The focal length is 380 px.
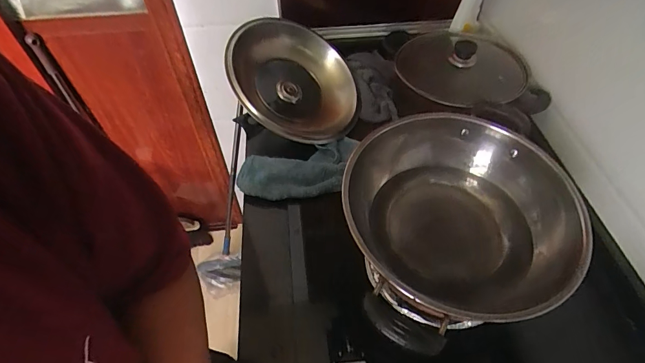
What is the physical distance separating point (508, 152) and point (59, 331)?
57.4cm

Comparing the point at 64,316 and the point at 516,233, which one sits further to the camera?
the point at 516,233

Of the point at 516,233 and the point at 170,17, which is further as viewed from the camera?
the point at 170,17

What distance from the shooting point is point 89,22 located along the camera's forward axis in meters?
0.935

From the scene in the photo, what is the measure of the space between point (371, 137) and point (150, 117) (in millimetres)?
841

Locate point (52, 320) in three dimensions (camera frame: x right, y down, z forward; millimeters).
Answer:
(-131, 68, 183)

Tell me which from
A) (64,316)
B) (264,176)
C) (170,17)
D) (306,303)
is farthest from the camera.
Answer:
(170,17)

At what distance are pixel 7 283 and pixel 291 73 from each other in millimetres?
770

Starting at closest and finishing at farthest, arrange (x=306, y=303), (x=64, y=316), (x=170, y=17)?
(x=64, y=316), (x=306, y=303), (x=170, y=17)

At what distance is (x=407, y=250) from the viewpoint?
0.562 metres

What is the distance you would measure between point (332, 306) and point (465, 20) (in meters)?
0.720

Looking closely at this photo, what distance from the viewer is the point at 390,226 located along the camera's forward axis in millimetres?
575

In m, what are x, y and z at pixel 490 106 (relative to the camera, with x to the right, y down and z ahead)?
(0.268, -0.119, 0.599)

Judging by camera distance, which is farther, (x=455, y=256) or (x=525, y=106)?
(x=525, y=106)

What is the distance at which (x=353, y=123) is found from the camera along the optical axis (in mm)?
803

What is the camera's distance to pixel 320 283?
2.650 feet

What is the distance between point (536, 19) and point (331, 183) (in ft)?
1.998

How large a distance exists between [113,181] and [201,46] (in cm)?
82.9

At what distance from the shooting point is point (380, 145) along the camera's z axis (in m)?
0.588

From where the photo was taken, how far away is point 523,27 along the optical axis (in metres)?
0.870

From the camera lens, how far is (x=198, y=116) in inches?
45.53

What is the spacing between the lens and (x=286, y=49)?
32.56 inches

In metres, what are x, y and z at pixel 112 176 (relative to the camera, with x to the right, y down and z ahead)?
(-0.140, -0.004, 0.250)
